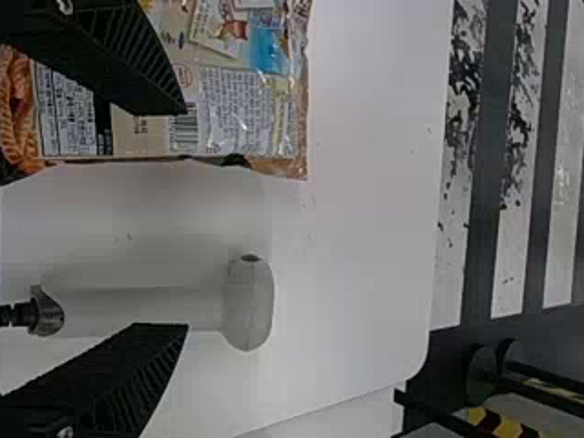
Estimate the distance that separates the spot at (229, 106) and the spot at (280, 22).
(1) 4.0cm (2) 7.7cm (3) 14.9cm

(2) 7.7cm

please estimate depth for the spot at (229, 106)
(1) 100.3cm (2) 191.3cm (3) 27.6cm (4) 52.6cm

(3) 27.6cm

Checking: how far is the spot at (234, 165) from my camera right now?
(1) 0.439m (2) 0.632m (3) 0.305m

(3) 0.305m

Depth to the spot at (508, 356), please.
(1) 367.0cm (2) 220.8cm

(2) 220.8cm

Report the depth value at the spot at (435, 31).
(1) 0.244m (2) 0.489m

(2) 0.489m

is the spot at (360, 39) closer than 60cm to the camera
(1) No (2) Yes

(2) Yes

